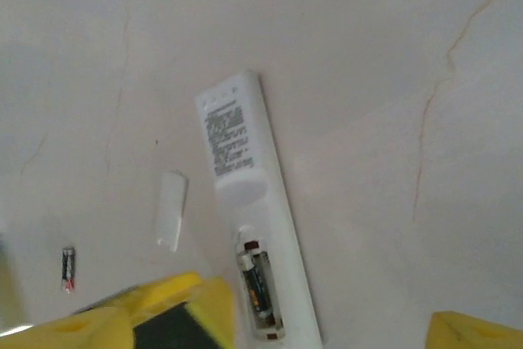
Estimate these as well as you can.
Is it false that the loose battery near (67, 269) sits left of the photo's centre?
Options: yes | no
no

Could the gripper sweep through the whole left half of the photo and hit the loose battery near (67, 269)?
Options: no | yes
yes

